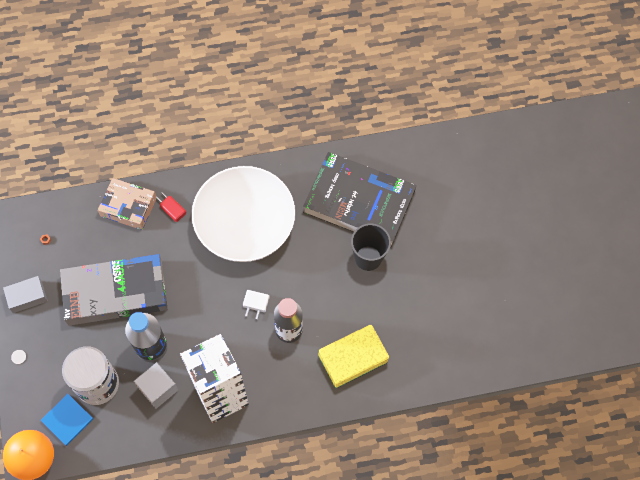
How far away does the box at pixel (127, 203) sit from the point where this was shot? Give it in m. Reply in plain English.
In this image, the depth of the box at pixel (127, 203) is roughly 1.83 m.
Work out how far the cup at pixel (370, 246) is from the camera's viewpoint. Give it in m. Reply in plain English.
The depth of the cup at pixel (370, 246) is 1.83 m.
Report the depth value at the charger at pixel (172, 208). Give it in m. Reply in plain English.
Measured from the camera, the charger at pixel (172, 208) is 1.84 m away.
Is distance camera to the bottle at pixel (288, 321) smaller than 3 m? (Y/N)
Y.
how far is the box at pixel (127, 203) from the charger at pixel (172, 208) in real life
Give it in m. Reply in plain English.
The vector from the charger at pixel (172, 208) to the box at pixel (127, 203) has a length of 0.08 m.
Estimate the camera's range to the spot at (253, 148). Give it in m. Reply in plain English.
The distance from the camera to the spot at (253, 148) is 2.92 m.
